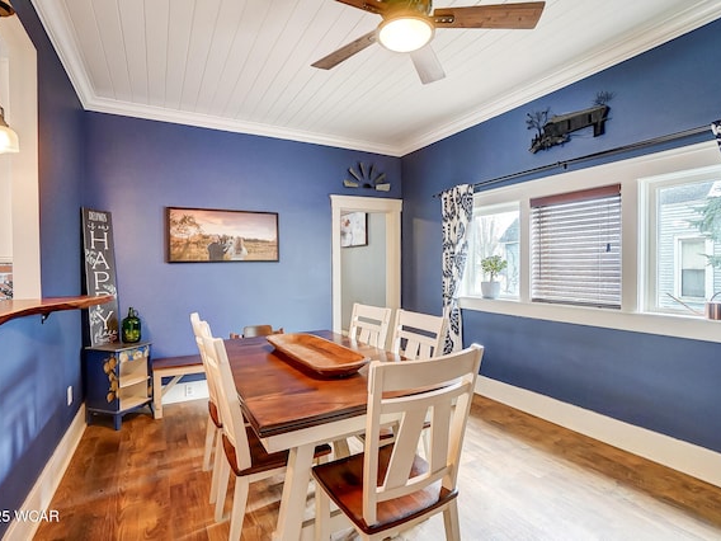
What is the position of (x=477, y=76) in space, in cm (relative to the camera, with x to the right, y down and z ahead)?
(93, -153, 294)

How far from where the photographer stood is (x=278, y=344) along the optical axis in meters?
2.14

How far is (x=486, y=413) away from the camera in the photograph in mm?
3200

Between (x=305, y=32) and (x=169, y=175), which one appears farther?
(x=169, y=175)

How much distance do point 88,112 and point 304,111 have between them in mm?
1865

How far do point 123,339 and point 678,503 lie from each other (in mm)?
4062

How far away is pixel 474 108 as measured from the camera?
140 inches

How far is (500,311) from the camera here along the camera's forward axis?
11.4 feet

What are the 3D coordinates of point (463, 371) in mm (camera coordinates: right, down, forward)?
(351, 340, 1253)

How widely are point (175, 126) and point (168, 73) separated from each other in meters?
0.82

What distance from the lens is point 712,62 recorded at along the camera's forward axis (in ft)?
6.93

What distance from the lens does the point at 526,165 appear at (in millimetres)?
3220

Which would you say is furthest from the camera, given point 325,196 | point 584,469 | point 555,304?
point 325,196

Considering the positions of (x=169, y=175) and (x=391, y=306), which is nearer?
(x=169, y=175)

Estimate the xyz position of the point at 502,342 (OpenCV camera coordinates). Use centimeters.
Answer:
(133, 67, 348)

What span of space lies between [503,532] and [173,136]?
4001 mm

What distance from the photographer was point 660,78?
233 cm

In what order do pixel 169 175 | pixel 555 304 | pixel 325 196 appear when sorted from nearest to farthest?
pixel 555 304 < pixel 169 175 < pixel 325 196

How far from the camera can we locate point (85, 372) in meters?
3.07

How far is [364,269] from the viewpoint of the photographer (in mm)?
6047

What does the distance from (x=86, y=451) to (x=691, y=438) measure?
3929 millimetres

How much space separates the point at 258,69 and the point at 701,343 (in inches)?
137
